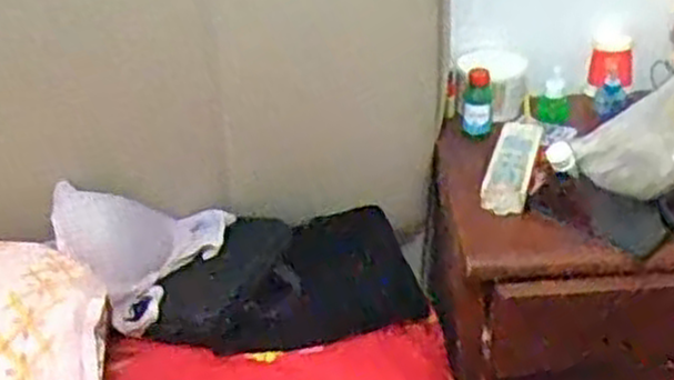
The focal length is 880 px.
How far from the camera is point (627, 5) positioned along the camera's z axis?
1293mm

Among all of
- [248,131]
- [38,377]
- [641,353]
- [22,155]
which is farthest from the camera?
[248,131]

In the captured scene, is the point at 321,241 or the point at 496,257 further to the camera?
the point at 321,241

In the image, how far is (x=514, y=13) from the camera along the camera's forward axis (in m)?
1.233

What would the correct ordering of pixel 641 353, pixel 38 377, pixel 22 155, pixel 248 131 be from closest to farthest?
pixel 38 377, pixel 641 353, pixel 22 155, pixel 248 131

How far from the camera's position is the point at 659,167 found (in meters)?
1.063

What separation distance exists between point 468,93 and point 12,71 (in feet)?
1.943

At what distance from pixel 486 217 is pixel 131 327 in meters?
0.448

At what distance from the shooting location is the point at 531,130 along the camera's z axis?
1.224 meters

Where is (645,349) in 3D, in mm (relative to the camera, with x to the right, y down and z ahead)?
(342, 177, 986)

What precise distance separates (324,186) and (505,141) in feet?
1.108

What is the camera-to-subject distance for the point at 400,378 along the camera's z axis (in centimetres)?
105.1

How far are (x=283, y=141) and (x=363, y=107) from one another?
130mm

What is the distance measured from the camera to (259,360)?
1.022 meters

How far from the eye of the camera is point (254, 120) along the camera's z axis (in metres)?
1.237

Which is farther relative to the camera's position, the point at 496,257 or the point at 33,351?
the point at 496,257

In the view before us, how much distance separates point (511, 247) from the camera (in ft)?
3.421

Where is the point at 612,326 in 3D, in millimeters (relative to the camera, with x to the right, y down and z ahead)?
(308, 152, 995)

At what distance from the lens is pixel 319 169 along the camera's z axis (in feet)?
4.509

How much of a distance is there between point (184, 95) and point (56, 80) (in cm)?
20.2

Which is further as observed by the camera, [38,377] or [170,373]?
[170,373]

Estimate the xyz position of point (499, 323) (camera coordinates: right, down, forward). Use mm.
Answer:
(182, 151, 997)
